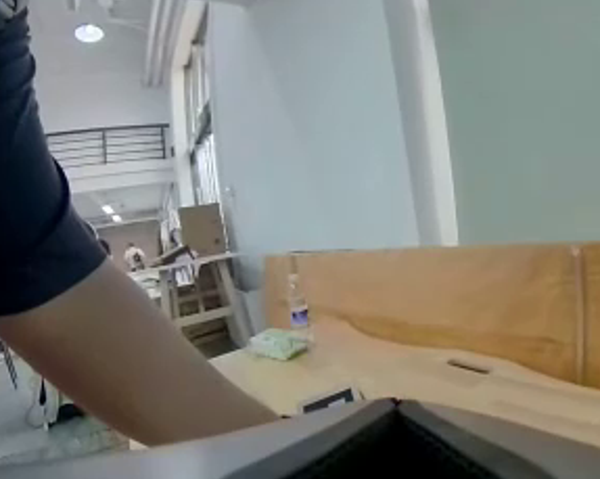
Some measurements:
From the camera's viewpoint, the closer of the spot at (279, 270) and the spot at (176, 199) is the spot at (279, 270).
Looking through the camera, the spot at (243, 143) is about two hundred twenty-three centimetres away.
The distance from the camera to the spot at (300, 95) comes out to one hundred forty-three centimetres.
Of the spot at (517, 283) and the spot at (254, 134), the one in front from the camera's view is the spot at (517, 283).
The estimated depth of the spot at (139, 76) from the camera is six hundred thirty-eight centimetres.
